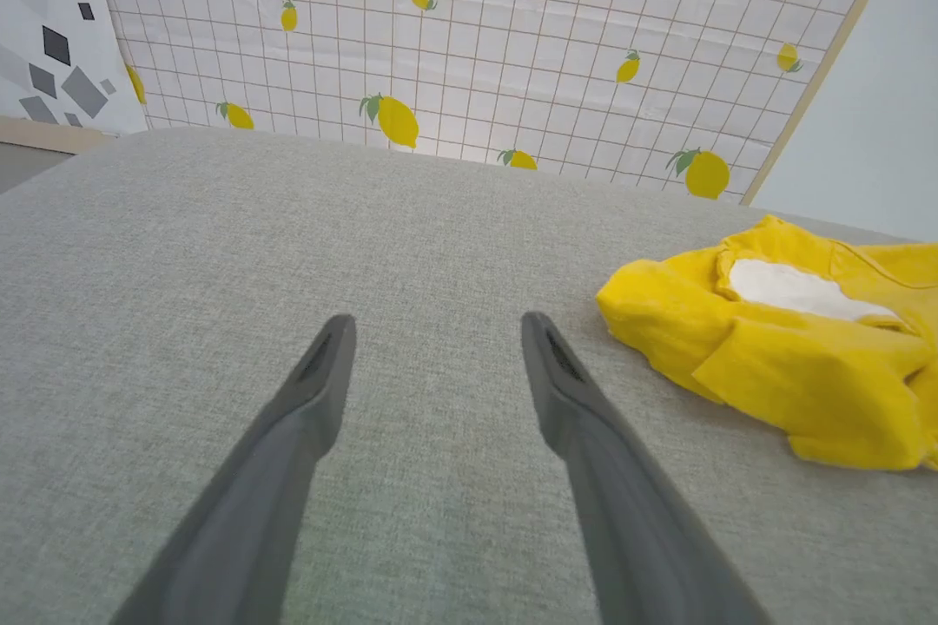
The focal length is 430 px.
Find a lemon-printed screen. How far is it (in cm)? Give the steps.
Location: (478, 78)
Opposite edges: (145, 101), (803, 101)
Span in the image = 803 - 145 = 658 px
True span: about 122.1 cm
Distance from the camera = focal length * true span / span in the image = 430 * 122.1 / 658 = 79.8 cm
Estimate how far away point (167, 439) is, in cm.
13.7
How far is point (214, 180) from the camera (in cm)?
27.2
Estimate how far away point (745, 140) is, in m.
0.712
